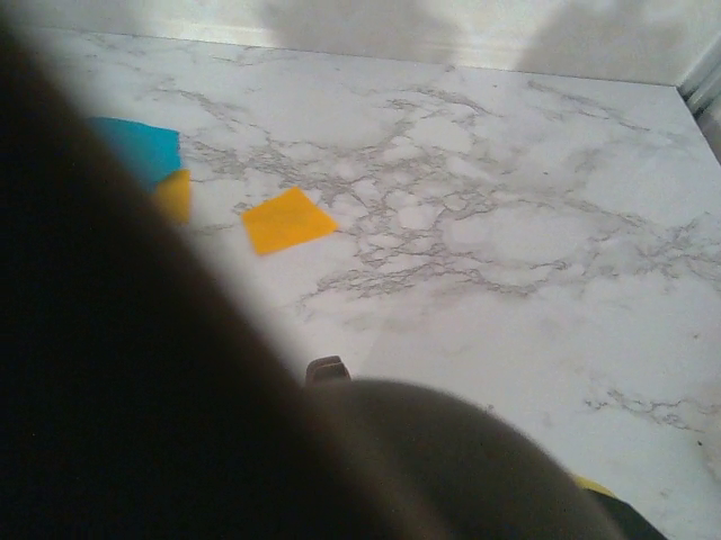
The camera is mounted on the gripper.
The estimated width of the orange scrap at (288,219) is 57 mm.
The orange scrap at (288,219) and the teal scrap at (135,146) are 138 mm apart.
